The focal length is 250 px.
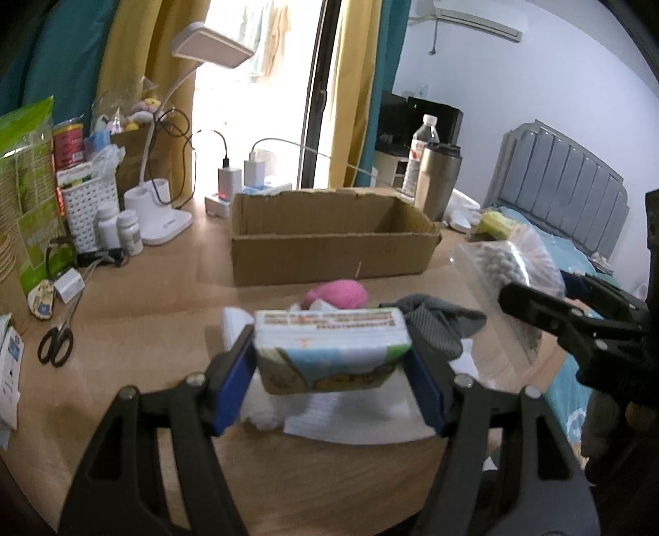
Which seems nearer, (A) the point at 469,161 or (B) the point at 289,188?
(B) the point at 289,188

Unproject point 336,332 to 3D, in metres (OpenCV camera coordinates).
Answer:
(0.004, 0.026, 0.097)

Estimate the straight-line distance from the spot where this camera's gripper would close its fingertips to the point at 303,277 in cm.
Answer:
16.3

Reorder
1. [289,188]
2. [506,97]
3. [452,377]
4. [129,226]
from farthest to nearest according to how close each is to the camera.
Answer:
[506,97] > [289,188] > [129,226] > [452,377]

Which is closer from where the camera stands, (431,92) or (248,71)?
(248,71)

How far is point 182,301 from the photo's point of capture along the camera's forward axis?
242 mm

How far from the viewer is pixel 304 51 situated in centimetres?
115.1

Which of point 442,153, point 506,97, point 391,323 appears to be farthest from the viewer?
point 506,97

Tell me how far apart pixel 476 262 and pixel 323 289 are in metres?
0.134

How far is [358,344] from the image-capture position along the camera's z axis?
95 mm

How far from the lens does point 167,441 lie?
12.3 cm

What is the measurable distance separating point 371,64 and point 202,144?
1425 millimetres

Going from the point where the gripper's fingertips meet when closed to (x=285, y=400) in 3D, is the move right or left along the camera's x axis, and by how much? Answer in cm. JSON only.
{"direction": "left", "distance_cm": 3.1}

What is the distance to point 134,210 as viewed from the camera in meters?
0.274

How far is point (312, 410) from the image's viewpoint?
16.8cm

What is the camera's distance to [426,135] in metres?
0.516

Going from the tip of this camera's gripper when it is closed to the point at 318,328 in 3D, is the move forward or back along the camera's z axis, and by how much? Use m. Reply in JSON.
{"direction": "back", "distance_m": 0.033}

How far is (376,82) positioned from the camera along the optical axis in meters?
0.958

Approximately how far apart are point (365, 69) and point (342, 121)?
0.961 ft

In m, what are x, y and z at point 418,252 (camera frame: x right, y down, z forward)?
(0.116, -0.018, 0.307)

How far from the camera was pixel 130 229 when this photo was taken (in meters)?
0.268

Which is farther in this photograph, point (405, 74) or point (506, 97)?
point (405, 74)

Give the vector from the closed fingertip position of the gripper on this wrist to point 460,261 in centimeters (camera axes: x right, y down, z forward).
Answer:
(8.1, -3.8, 0.8)

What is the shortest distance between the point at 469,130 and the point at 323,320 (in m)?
2.304

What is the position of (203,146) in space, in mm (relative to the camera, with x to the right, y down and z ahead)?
(-985, -954, 1668)

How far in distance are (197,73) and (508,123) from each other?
7.348ft

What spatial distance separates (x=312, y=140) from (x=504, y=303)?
135.3 centimetres
